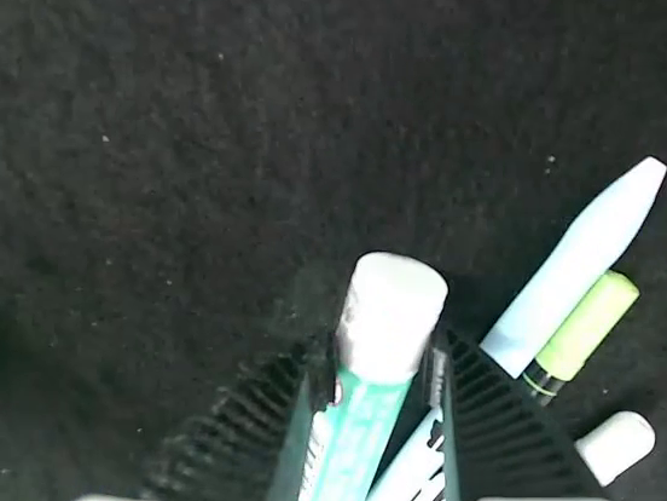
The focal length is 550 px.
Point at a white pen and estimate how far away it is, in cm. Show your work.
Position in the image: (616, 438)
Endpoints: (602, 422), (633, 465)
Apparent span = √((633 − 602)² + (465 − 422)²) = 53 px
Real span ≈ 1.3 cm
Distance from the camera = focal length × real span / apparent span = 550 × 1.3 / 53 = 13.5 cm
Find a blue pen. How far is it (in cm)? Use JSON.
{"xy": [580, 263], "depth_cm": 11.6}
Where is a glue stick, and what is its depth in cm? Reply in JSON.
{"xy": [387, 304], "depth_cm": 11.5}
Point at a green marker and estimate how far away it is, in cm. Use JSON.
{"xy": [586, 329], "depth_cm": 12.3}
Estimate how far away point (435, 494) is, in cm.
14.6
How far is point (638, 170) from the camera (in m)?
0.111
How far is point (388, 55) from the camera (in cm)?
10.5
